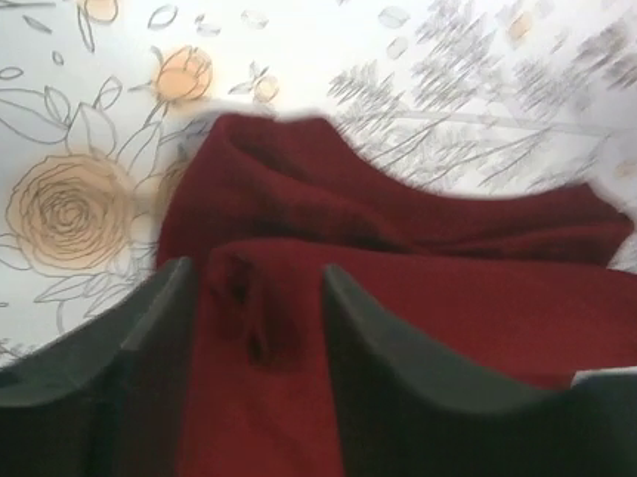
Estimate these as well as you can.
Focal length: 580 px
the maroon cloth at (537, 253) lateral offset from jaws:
13 centimeters to the right.
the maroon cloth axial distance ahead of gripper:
7 centimeters.
